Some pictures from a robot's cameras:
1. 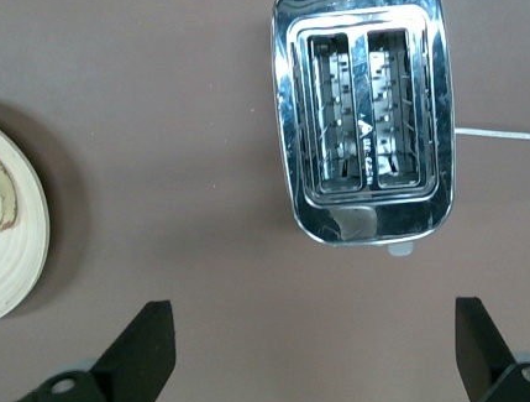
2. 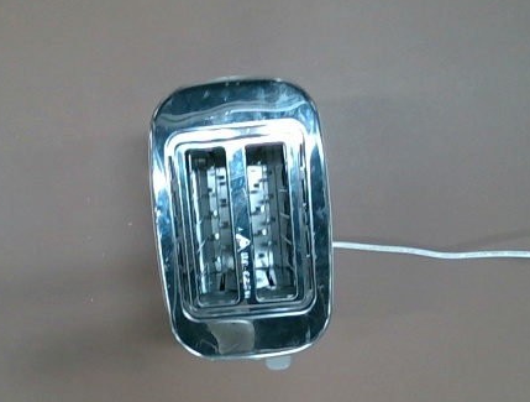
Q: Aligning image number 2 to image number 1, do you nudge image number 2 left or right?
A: Right.
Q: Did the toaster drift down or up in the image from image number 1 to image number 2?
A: Down.
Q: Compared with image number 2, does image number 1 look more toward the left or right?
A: Left.
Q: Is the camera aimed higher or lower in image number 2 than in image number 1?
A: Higher.
